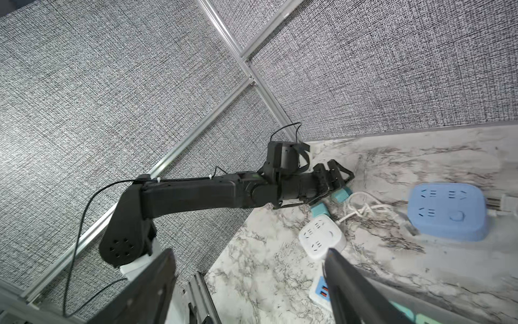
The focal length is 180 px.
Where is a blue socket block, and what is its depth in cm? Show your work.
Location: (448, 212)
Edges: (448, 182), (448, 239)
Apparent size = 239 - 182 = 57 px
Real size ≈ 10.5 cm
Distance = focal length * real size / apparent size = 180 * 10.5 / 57 = 33.2 cm
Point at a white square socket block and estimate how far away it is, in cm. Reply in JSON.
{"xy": [321, 239], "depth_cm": 45.5}
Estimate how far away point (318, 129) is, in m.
0.812
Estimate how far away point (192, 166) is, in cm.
76.2
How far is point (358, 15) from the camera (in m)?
0.443
